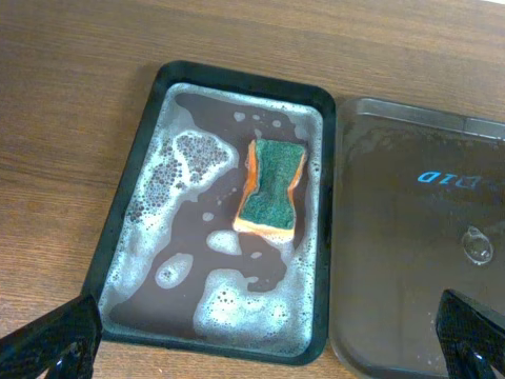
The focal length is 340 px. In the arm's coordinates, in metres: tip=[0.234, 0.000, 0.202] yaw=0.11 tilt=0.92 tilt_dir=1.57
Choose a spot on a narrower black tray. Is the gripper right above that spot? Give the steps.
Narrower black tray: at (134, 247)
Going straight down, the gripper lands at: (234, 342)
Error right in the image ≈ -0.091 m
Error up in the image ≈ 0.073 m
Image right, in the arm's axes = (cos(yaw), sin(yaw)) = (cos(0.11), sin(0.11)) = (0.994, 0.110)
Image up, in the arm's axes = (-sin(yaw), cos(yaw)) = (-0.110, 0.994)
Move = error right × image right + error up × image up = -0.091 × (0.994, 0.110) + 0.073 × (-0.110, 0.994) = (-0.098, 0.063) m
Goal = tip + move = (0.234, 0.000) + (-0.098, 0.063) = (0.136, 0.063) m
Distance to move = √((-0.098)² + 0.063²) = 0.117 m
Lined up (within 0.02 m)? 0.117 ≥ 0.02, so no
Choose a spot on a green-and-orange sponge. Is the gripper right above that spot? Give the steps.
Green-and-orange sponge: at (273, 186)
Going straight down, the gripper lands at: (234, 342)
Error right in the image ≈ 0.028 m
Error up in the image ≈ 0.135 m
Image right, in the arm's axes = (cos(yaw), sin(yaw)) = (cos(0.11), sin(0.11)) = (0.994, 0.110)
Image up, in the arm's axes = (-sin(yaw), cos(yaw)) = (-0.110, 0.994)
Move = error right × image right + error up × image up = 0.028 × (0.994, 0.110) + 0.135 × (-0.110, 0.994) = (0.013, 0.137) m
Goal = tip + move = (0.234, 0.000) + (0.013, 0.137) = (0.247, 0.137) m
Distance to move = √(0.013² + 0.137²) = 0.138 m
Lined up (within 0.02 m)? 0.138 ≥ 0.02, so no
